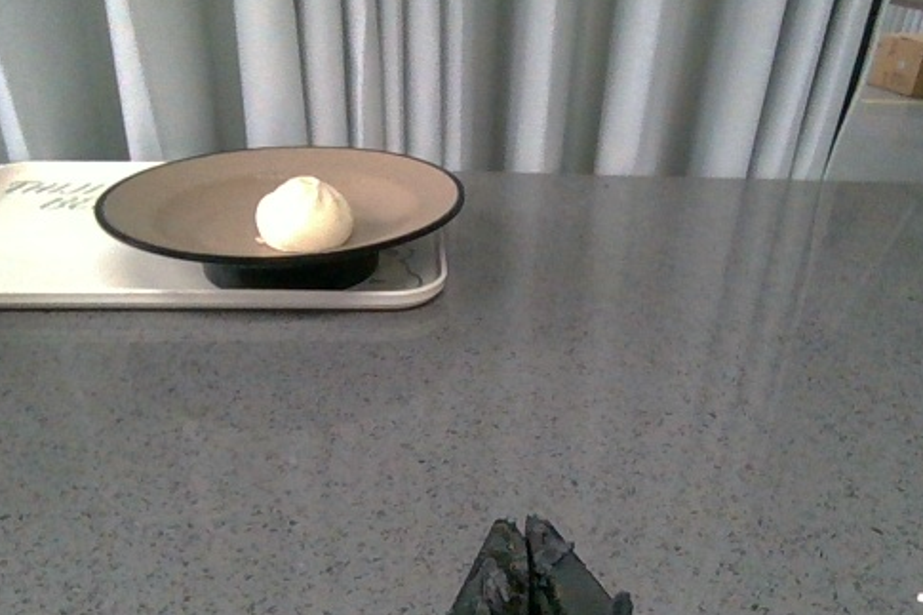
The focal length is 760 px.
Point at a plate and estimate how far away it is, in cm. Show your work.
Pixel: (185, 208)
Edges: (96, 208), (459, 208)
Span in the image = 459 − 96 = 363 px
Actual span ≈ 21.7 cm
Distance from the camera = focal length × actual span ÷ span in the image = 760 × 21.7 ÷ 363 = 45.4 cm
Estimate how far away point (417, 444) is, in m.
0.334
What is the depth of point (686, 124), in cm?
72.8
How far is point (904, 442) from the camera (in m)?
0.343
